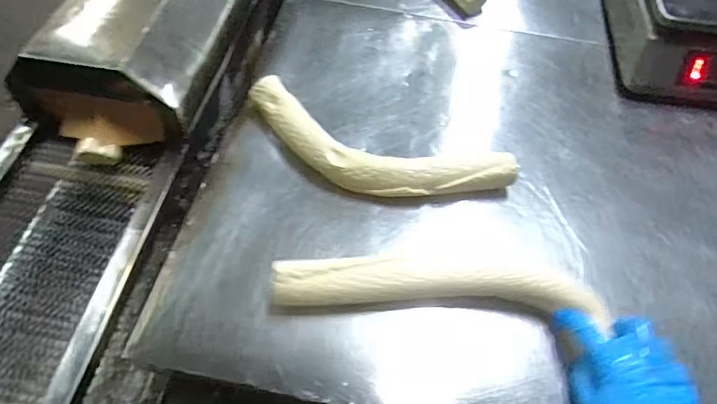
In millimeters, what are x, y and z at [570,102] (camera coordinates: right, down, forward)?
(302, -142, 699)

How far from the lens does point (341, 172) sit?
22.81 inches

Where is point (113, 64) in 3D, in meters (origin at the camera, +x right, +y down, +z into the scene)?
(-0.267, -0.150, 0.534)

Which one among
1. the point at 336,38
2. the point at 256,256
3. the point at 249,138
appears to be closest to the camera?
the point at 256,256

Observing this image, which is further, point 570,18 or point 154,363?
point 570,18

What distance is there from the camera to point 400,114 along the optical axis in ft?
2.211

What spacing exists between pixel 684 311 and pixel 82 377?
617mm

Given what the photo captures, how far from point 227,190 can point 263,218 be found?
0.062 m

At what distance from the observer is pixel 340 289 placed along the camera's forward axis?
0.494 metres

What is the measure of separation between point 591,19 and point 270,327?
688 millimetres

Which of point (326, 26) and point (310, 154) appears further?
point (326, 26)

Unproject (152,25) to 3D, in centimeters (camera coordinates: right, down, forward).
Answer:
(-23.9, -20.5, 57.0)

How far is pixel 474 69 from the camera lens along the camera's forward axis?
721 mm

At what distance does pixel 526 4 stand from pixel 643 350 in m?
0.575

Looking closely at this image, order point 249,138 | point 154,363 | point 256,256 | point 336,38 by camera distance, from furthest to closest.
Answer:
1. point 336,38
2. point 249,138
3. point 256,256
4. point 154,363

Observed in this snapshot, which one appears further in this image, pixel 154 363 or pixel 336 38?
pixel 336 38

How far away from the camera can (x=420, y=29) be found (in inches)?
30.20

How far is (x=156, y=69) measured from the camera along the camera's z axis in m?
0.563

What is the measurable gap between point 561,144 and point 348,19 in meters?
0.372

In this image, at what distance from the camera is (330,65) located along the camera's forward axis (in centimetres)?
71.1

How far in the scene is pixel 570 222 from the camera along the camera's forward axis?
59.4 centimetres

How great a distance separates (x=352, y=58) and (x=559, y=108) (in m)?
0.304

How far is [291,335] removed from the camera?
497 millimetres
